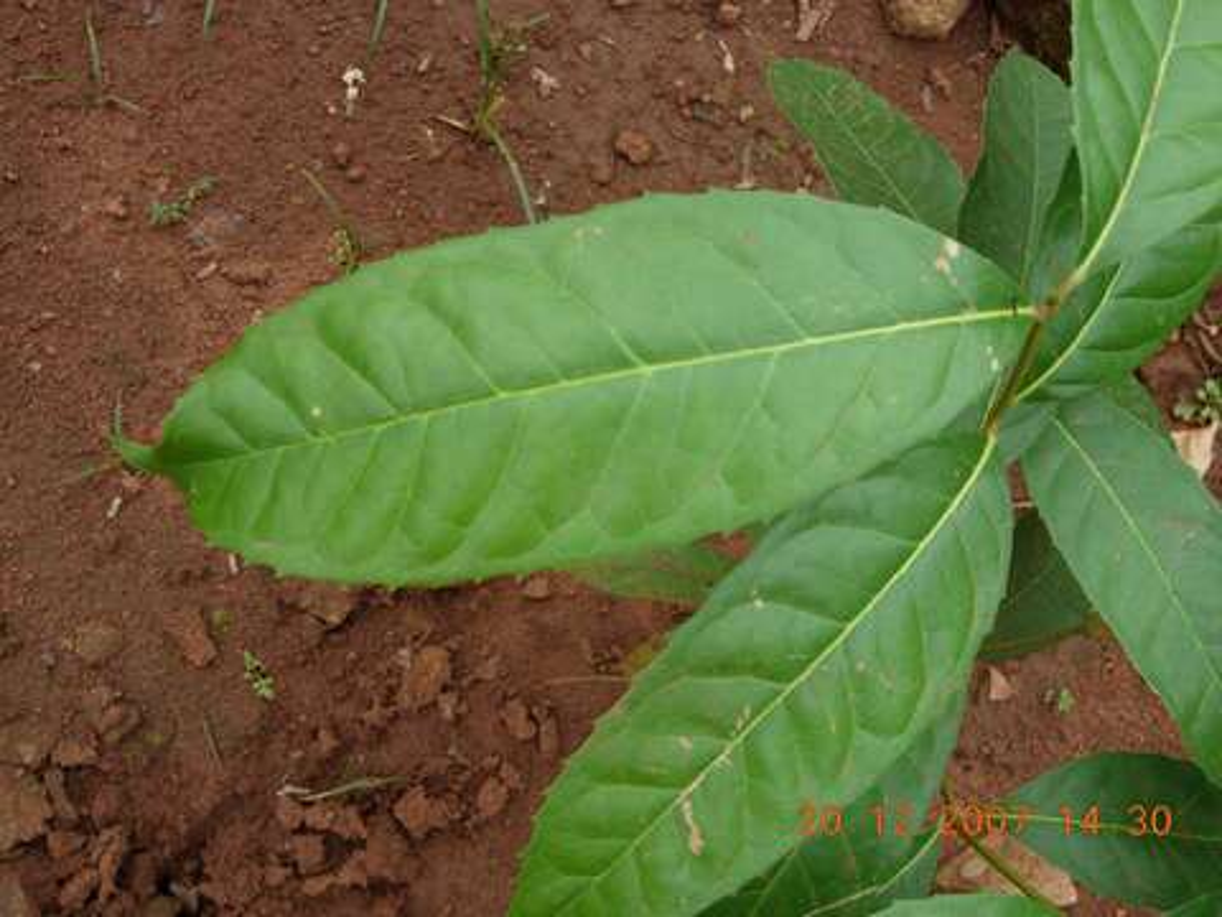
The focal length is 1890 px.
Tell me the distance from the camera to the large green leaf at (584, 385).
346mm.
Compute the norm of the vector from the plant stem at (1029, 352) to the leaf midrib at (614, 378).
96mm.
Which of these two is further from the camera: the plant stem at (1029, 352), the spot at pixel (989, 233)?
The spot at pixel (989, 233).
How far away from the viewer does the leaf midrib at (614, 378) sit?
346mm.
Checking: how far is the spot at pixel (370, 469) from my camera right now?
349mm.
